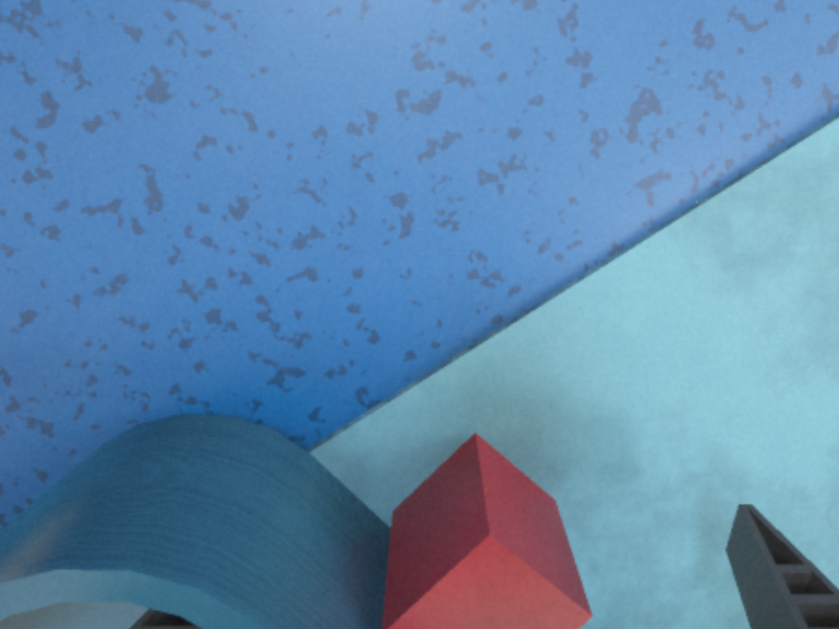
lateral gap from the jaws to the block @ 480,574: left: 4mm
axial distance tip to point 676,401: 28mm
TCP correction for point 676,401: right: 45mm, up: 13mm
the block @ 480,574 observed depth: 115mm
